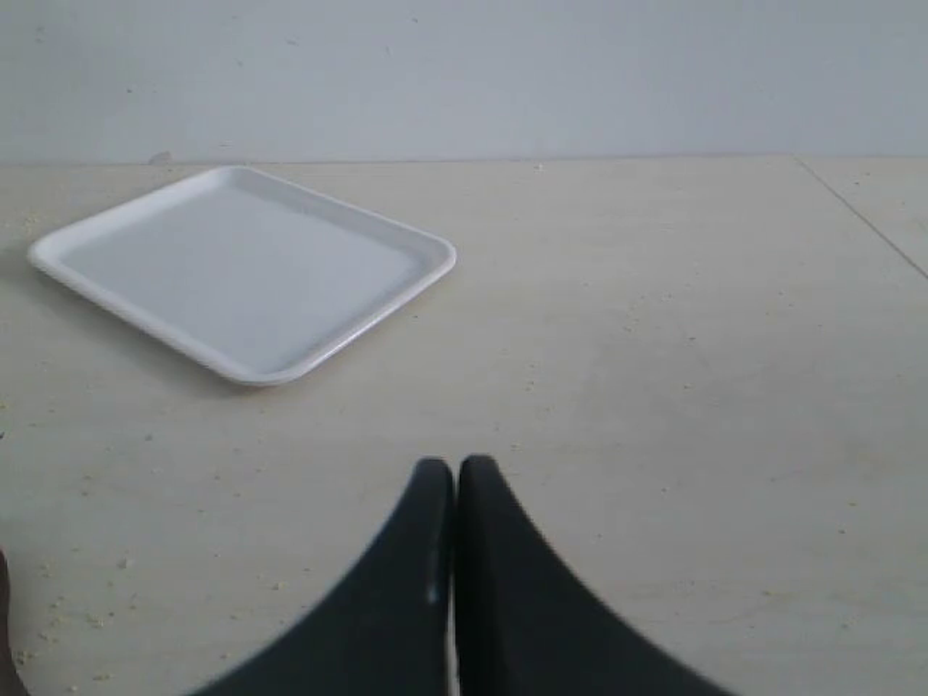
(1) How far are the fingers' ends from the white tray at <255, 274>? No need to be exact.
Solution: The white tray at <255, 274> lies roughly 41 cm from the fingertips.
